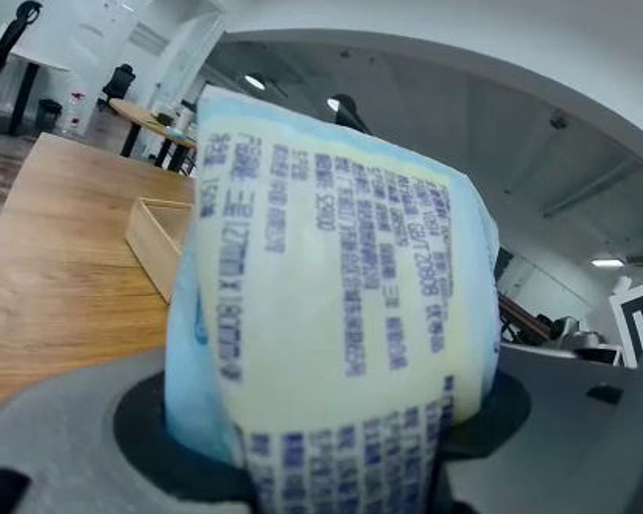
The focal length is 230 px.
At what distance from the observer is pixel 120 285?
0.269 metres

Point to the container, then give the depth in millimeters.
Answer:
[154,243], 298 millimeters

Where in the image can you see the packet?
(340,302)

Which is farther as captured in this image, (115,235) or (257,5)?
(257,5)

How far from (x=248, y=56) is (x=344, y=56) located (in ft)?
10.770

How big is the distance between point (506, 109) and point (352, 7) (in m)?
3.115

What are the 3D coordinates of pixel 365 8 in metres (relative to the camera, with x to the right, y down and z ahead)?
(0.352, -1.986, 1.251)

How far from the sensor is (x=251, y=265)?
6.8cm

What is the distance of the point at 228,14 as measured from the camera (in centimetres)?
207.9

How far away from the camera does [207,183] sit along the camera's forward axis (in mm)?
66

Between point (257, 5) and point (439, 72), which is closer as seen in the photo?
point (257, 5)

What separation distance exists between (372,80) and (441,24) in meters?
3.819

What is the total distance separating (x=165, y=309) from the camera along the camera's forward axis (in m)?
0.294

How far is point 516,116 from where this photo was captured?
2716mm

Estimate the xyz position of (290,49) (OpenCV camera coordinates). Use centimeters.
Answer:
(-75.9, -474.3, 412.3)

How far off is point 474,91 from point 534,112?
1.039 meters

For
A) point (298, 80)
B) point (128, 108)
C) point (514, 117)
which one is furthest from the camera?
point (298, 80)

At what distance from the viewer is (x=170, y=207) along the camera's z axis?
375mm

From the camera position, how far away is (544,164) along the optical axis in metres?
3.267
